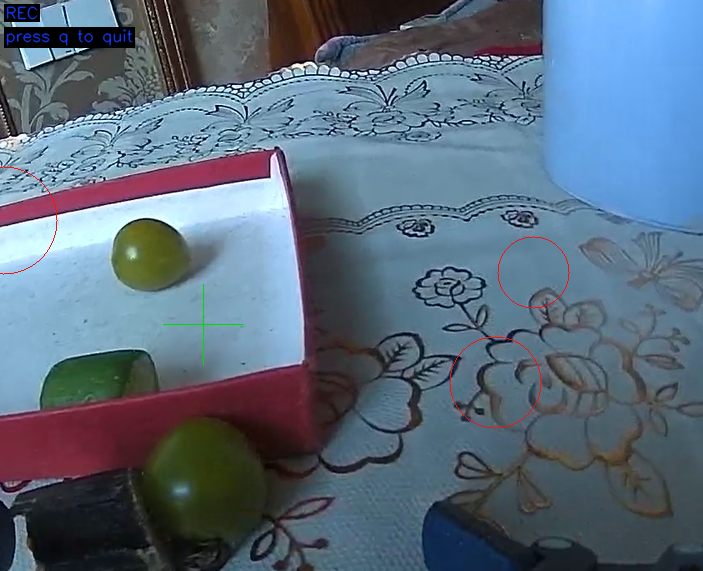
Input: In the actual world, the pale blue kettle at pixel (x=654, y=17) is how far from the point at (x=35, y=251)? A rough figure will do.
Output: 35 cm
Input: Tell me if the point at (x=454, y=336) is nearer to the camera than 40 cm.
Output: yes
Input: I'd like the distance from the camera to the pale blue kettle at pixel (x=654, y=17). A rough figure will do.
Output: The depth is 26 cm.
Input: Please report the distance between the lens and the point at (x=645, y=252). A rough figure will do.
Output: 27 cm or so.
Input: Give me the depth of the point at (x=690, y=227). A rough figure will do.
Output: The point at (x=690, y=227) sits about 29 cm away.
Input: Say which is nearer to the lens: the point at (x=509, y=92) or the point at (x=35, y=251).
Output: It's the point at (x=35, y=251).
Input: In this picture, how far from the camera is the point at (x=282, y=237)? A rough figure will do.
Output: Roughly 31 cm from the viewpoint.
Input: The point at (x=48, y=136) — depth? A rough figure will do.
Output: I'd say 57 cm.
